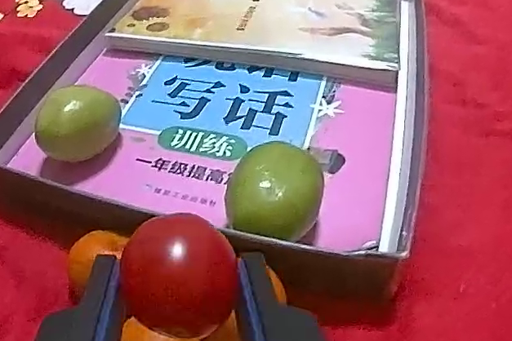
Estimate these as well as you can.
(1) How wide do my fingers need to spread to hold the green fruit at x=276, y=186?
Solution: ~41 millimetres
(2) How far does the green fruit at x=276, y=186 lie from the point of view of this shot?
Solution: ~210 millimetres
